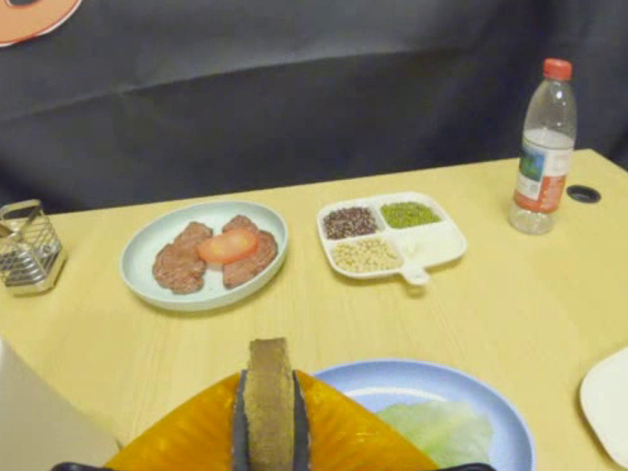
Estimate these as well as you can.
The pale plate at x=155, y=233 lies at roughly 50.2 cm from the camera.
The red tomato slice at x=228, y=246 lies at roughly 46.1 cm from the camera.
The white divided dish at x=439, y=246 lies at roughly 44.4 cm from the camera.
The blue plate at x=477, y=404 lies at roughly 25.4 cm from the camera.
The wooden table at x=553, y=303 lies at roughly 35.6 cm from the camera.
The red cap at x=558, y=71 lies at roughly 33.7 cm from the camera.
